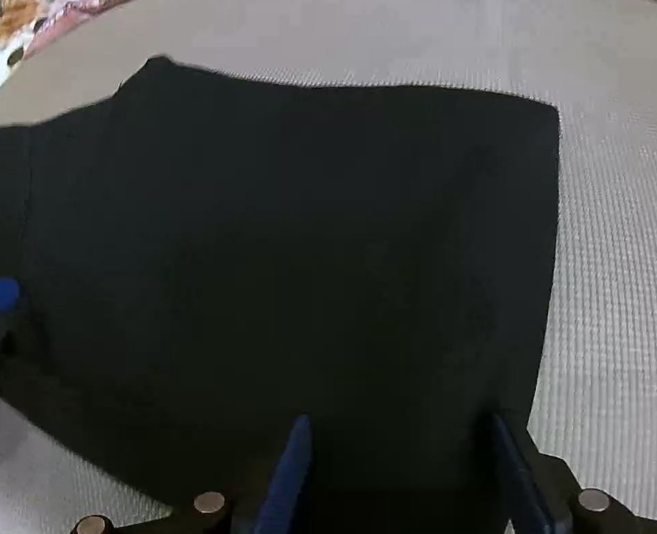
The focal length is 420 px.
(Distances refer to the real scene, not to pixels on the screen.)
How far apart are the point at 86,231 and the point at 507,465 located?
0.22 m

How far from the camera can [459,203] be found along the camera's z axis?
0.14 m

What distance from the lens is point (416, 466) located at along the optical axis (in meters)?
0.11

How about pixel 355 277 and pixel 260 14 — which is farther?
pixel 260 14

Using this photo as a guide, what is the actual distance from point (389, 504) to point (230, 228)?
0.12 m

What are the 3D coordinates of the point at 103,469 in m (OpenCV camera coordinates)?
(-0.092, 0.074, 0.135)

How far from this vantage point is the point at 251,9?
329 millimetres

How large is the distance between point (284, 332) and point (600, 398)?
0.11m

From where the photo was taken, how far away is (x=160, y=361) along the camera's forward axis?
14.9 cm

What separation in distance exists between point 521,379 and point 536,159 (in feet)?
0.28

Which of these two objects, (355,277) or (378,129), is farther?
(378,129)

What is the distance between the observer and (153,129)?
0.23 meters

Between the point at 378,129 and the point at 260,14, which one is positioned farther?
the point at 260,14

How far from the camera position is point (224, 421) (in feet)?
0.42

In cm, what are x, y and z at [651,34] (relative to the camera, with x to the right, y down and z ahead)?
(25.1, -20.7, 23.4)

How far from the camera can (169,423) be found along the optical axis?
0.14 m

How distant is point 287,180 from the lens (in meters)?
0.17

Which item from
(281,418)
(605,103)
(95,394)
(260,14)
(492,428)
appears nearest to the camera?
(492,428)

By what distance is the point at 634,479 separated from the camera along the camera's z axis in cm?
9.7

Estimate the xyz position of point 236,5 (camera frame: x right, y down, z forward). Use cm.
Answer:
(-9.7, -25.0, 34.3)

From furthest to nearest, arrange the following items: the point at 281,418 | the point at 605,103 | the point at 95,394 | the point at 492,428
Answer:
the point at 605,103 → the point at 95,394 → the point at 281,418 → the point at 492,428

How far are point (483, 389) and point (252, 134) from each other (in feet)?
0.49

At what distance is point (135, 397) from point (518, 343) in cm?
14.0
